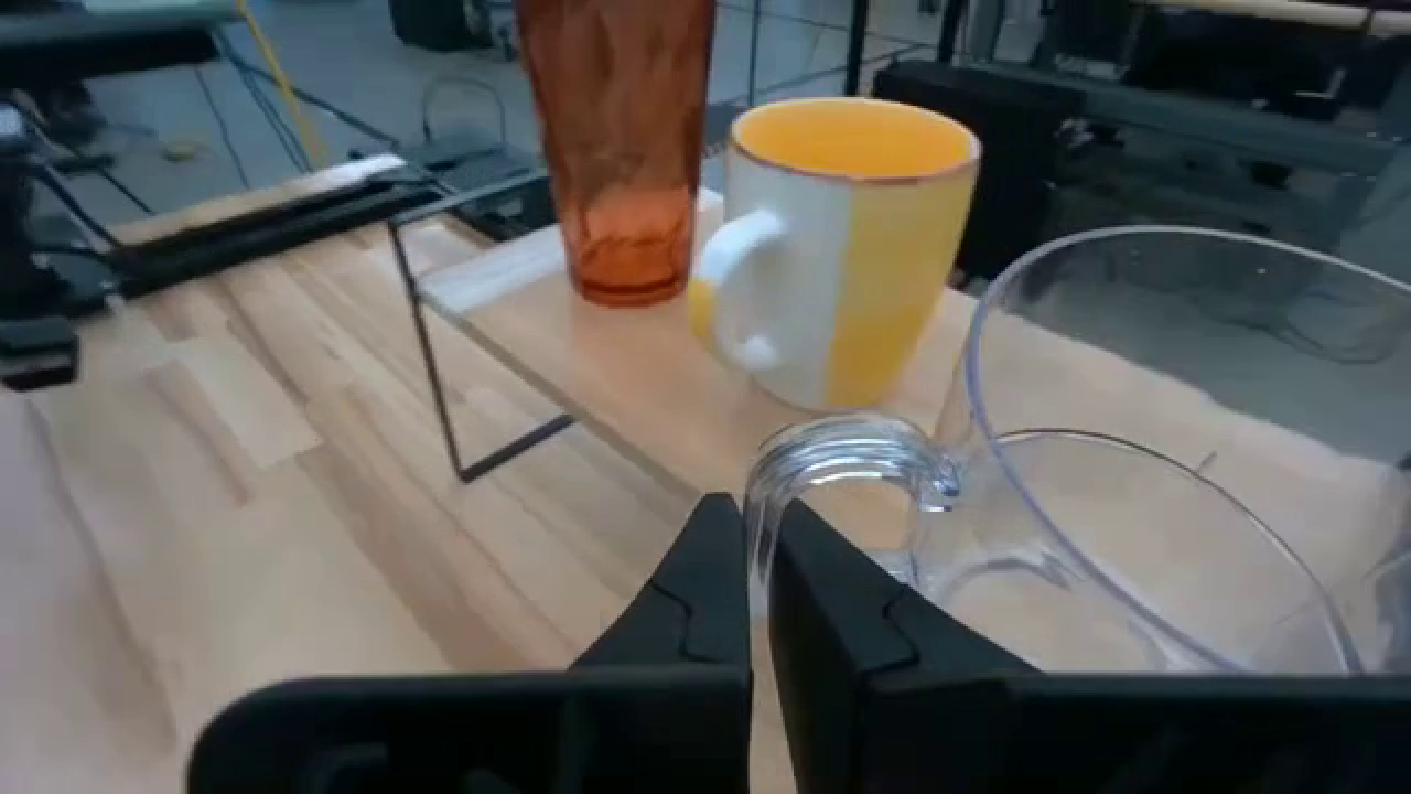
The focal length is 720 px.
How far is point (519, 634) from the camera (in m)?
0.379
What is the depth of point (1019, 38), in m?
2.715
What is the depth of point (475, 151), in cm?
137.0
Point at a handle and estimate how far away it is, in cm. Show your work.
Pixel: (752, 232)
Edge pixels: (734, 364), (737, 219)
Span in pixels = √((737 - 734)² + (364 - 219)²) = 145 px
True span ≈ 5.0 cm
Distance from the camera = focal length × true span / span in pixels = 720 × 5.0 / 145 = 24.8 cm
